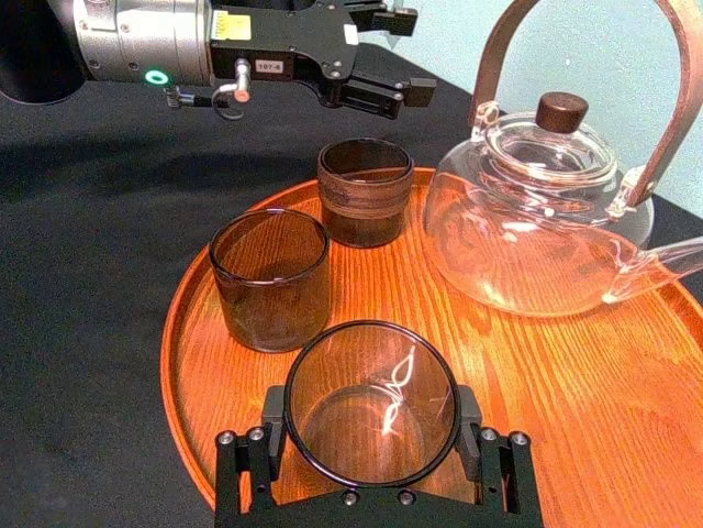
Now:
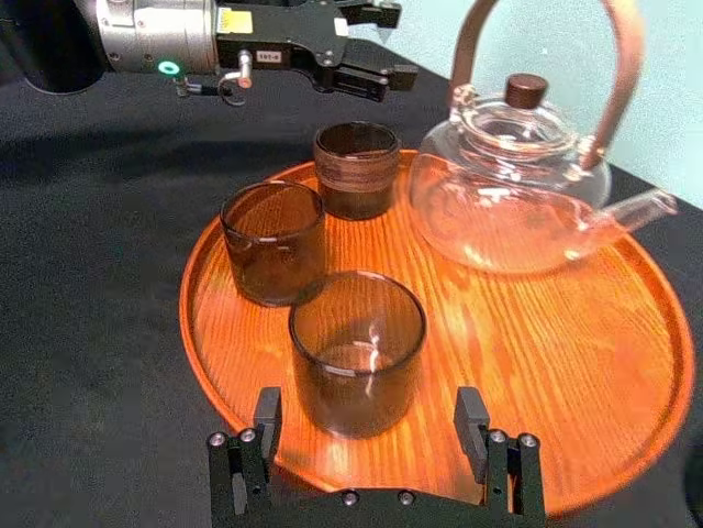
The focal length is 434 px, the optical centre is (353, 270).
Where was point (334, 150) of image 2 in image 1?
[340, 170]
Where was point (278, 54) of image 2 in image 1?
[280, 64]
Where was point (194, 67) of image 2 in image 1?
[185, 77]
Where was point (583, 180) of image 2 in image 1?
[625, 216]
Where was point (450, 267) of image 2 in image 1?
[469, 306]
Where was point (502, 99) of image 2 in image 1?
[532, 119]
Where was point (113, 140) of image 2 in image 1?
[100, 150]
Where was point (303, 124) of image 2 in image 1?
[305, 137]
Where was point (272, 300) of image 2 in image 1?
[269, 344]
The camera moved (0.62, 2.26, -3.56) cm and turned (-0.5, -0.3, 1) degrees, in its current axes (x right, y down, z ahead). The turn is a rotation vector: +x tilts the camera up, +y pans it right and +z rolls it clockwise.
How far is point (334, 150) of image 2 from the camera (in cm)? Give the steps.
In image 1: (340, 170)
Lens distortion: small
Corrected for the turn = (340, 170) rotated by (0.5, 0.3, -1) degrees = (340, 166)
Shift in y = 166 - 150 = 16 px
Pixels from centre = 166 - 270 = -104 px
Depth = (focal length · move down - pixels from centre · move ahead) / shift = (434 · 2.26 - (-104) · (-3.56)) / 16 = (980.84 - 370.24) / 16 = 610.6 / 16 = 38.2 cm
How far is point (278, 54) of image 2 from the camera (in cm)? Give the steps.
In image 1: (280, 64)
Lens distortion: small
Corrected for the turn = (280, 64) rotated by (0.5, 0.3, -1) degrees = (278, 61)
Shift in y = 61 - 54 = 7 px, too small to triangulate
Depth by eye ≈ 32.9 cm
